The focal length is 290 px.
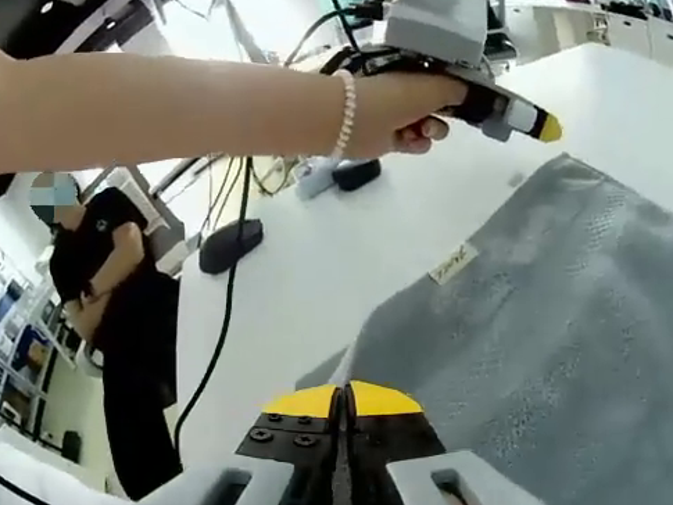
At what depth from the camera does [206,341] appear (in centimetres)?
27.1

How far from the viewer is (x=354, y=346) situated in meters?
0.200

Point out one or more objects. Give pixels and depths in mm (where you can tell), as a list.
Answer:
- black cable [226,318]
- table [318,262]: 282 mm
- small label [454,262]: 213 mm

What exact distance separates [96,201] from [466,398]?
103.0 centimetres

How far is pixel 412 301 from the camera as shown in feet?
0.678

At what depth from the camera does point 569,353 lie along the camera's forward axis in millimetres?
127

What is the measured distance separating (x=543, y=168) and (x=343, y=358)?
0.857ft

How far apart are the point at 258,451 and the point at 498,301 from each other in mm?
172

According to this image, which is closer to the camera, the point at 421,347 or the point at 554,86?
the point at 421,347

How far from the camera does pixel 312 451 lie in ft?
0.218

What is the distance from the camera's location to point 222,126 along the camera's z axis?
126 millimetres

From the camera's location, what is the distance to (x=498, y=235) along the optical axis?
211 mm

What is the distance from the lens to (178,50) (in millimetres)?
3039

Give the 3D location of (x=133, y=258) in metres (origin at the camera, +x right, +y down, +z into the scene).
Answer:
(-0.565, 0.017, 0.680)

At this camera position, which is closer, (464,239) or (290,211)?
(464,239)

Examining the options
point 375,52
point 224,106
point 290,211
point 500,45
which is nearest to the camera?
point 224,106

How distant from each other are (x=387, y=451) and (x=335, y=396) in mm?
37

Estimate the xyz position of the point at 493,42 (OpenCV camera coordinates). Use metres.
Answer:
(1.010, -1.347, 1.319)
